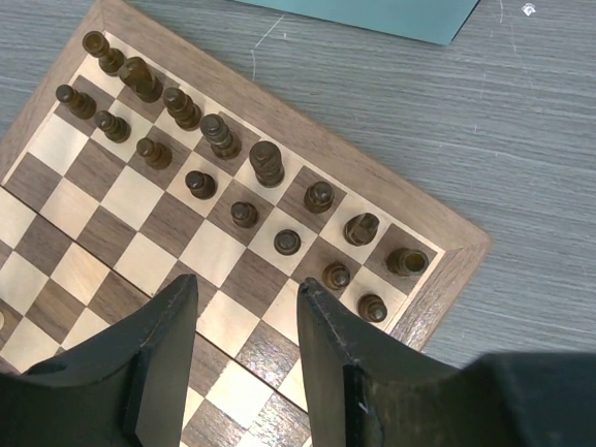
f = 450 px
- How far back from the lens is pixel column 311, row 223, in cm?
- 26.6 cm.
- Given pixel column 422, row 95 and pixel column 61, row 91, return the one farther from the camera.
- Pixel column 422, row 95.
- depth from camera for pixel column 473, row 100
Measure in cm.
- 29.5 cm.
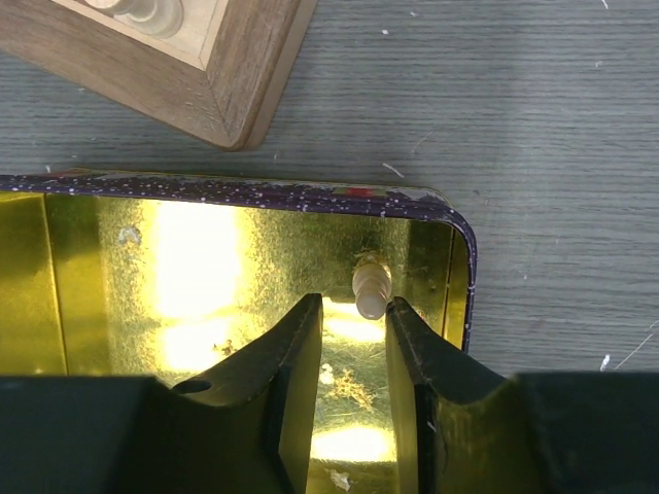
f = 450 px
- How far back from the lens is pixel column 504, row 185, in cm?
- 17.2 cm.
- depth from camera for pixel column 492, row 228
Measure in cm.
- 17.7 cm.
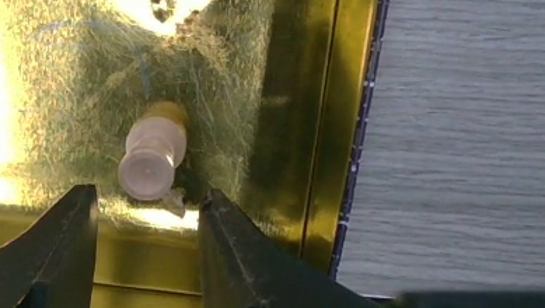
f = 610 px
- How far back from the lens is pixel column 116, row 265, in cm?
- 18.5 cm.
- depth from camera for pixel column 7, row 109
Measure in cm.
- 17.2 cm.
